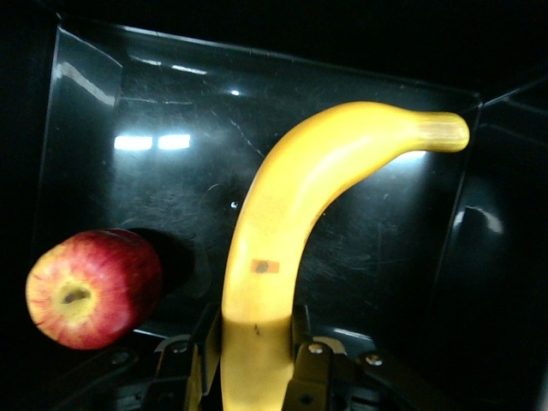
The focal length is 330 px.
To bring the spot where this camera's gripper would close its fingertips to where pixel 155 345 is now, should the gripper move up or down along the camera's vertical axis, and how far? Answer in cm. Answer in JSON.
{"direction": "down", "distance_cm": 4.0}

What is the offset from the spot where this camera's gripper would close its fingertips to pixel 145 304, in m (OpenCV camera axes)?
(-0.067, -0.006, 0.031)

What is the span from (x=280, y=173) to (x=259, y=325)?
0.065 metres

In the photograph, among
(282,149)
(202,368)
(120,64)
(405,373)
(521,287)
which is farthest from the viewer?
(120,64)

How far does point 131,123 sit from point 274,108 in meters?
0.103

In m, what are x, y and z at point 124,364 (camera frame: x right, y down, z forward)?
(-0.049, 0.050, 0.106)

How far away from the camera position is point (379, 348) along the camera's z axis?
0.243 meters

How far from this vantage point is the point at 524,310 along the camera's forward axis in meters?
0.170

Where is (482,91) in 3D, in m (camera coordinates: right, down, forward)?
(0.136, -0.078, 0.218)

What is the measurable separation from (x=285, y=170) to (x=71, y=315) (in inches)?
5.72

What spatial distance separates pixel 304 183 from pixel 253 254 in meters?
0.037

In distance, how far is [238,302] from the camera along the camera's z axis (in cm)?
14.2

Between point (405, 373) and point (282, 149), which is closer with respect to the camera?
point (405, 373)

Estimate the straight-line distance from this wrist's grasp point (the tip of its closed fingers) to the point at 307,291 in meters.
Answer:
0.084

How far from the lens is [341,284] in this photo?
0.240 meters

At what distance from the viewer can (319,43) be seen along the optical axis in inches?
8.04

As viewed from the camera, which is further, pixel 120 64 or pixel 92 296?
pixel 120 64

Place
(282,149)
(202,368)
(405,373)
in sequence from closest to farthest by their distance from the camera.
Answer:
(405,373) → (202,368) → (282,149)

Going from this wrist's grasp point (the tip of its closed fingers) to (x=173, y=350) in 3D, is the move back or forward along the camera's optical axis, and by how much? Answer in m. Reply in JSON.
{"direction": "back", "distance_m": 0.048}

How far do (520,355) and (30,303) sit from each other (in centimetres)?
26.4

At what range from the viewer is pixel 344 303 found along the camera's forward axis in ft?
0.790

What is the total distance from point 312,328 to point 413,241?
0.096 meters

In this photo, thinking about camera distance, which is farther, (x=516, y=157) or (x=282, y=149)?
(x=516, y=157)

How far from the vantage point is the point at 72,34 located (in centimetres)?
23.2

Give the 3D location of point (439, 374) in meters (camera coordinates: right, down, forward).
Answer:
(0.109, 0.111, 0.220)

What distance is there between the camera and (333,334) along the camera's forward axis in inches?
9.60

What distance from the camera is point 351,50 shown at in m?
0.206
